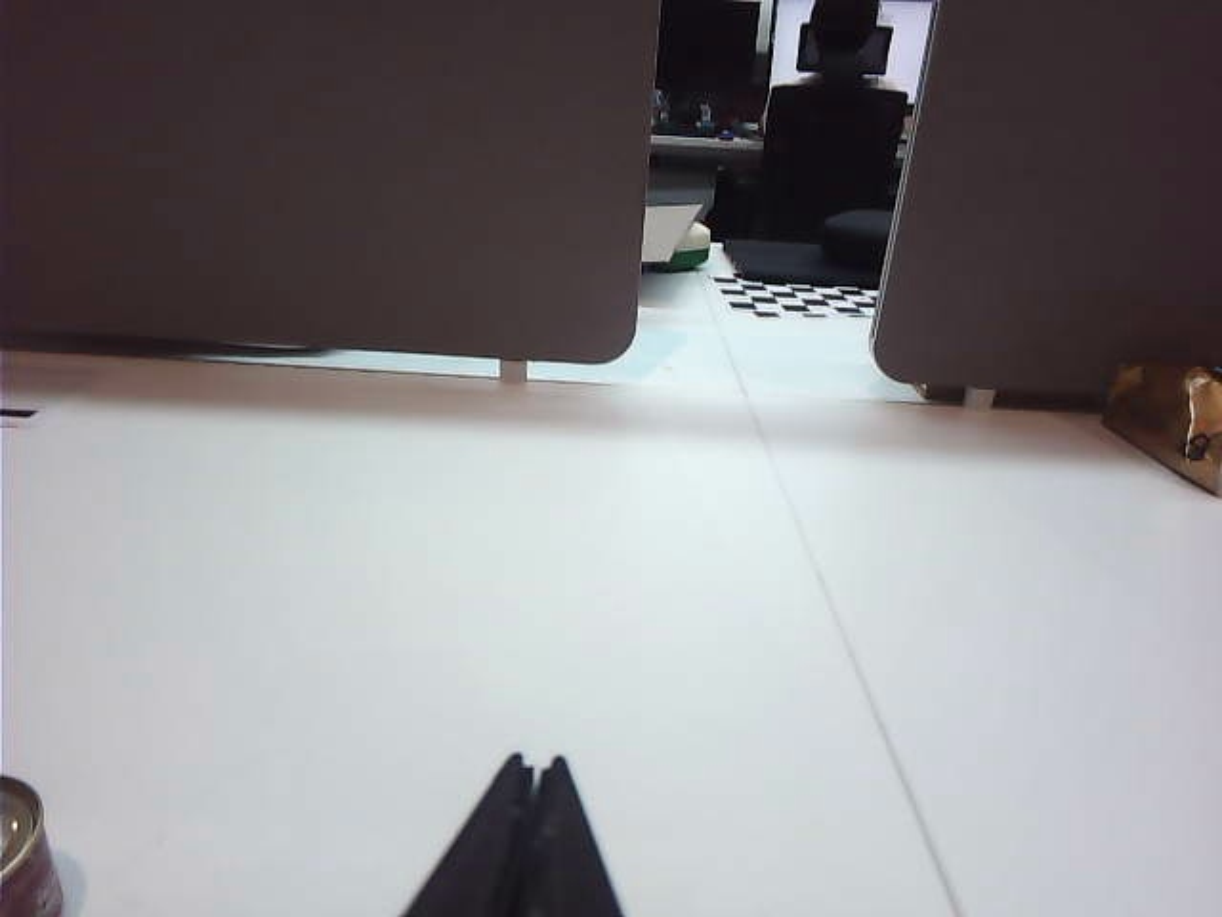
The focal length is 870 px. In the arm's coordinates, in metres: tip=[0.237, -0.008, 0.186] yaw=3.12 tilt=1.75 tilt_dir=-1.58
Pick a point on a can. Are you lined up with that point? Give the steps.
Can: at (23, 879)
Where the gripper would land if it went straight down: below the picture
Offset right in the picture ≈ -0.152 m
Offset up in the picture ≈ 0.106 m
Picture right, in the arm's axes = (cos(yaw), sin(yaw)) = (cos(3.12), sin(3.12)) = (-1.000, 0.022)
Picture up, in the arm's axes = (-sin(yaw), cos(yaw)) = (-0.022, -1.000)
Move = offset right × picture right + offset up × picture up = -0.152 × (-1.000, 0.022) + 0.106 × (-0.022, -1.000) = (0.150, -0.109) m
New position = tip + move = (0.237, -0.008) + (0.150, -0.109) = (0.387, -0.117) m
Length of the move = √(0.150² + (-0.109)²) = 0.185 m
Lined up (within 0.02 m)? 0.185 ≥ 0.02, so no
